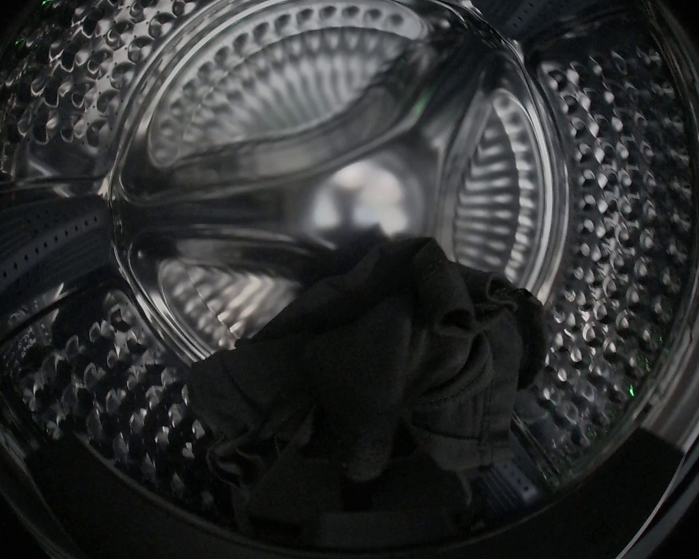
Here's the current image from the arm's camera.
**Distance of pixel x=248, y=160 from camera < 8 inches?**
Yep.

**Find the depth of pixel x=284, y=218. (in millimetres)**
The camera is 146 millimetres from pixel x=284, y=218.

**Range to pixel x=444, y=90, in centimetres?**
Close to 11.5 centimetres.

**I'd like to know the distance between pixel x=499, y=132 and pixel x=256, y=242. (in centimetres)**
It's about 25.8 centimetres.

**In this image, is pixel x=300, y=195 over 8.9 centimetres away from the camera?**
Yep.

